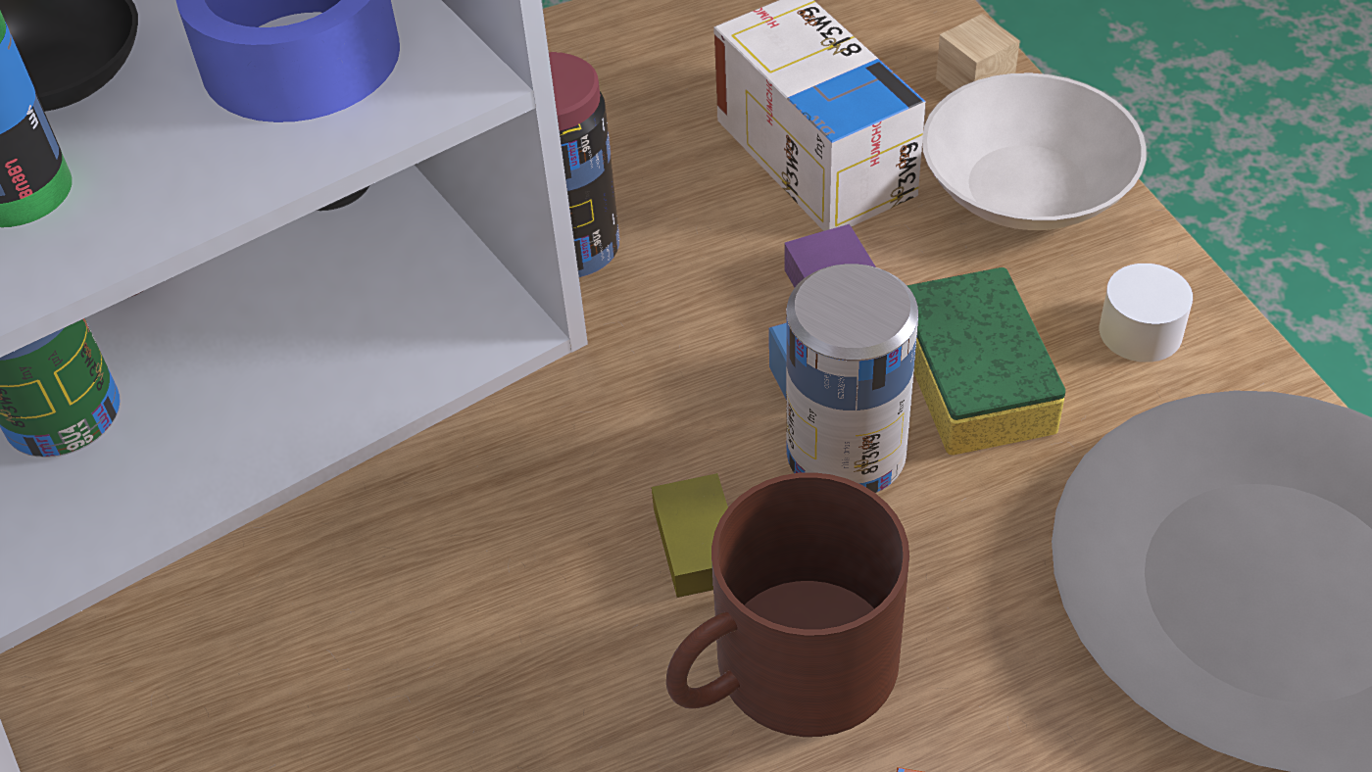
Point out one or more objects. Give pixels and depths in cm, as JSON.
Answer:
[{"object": "bowl", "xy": [1033, 150], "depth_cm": 108.2}, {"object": "can", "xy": [850, 373], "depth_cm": 82.9}]

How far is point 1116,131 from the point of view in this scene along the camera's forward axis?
3.461 feet

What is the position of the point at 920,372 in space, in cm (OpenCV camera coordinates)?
(13.3, -0.7, 95.0)

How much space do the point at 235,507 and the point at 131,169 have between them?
199mm

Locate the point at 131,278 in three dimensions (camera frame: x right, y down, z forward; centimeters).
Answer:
(-25.5, -4.9, 77.0)

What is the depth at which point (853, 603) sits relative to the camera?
2.834ft

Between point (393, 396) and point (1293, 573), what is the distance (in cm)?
49.9

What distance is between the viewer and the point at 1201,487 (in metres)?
0.90

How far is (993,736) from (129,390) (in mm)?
526

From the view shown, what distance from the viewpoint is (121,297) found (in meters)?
0.77

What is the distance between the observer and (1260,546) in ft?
2.87

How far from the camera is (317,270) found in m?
1.03

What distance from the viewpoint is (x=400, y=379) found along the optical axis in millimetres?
969

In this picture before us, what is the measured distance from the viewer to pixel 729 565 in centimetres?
82.3

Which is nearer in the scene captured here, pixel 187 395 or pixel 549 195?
pixel 549 195

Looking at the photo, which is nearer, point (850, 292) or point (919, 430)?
point (850, 292)

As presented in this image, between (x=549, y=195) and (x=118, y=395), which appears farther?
(x=118, y=395)

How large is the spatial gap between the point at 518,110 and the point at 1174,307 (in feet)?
1.27
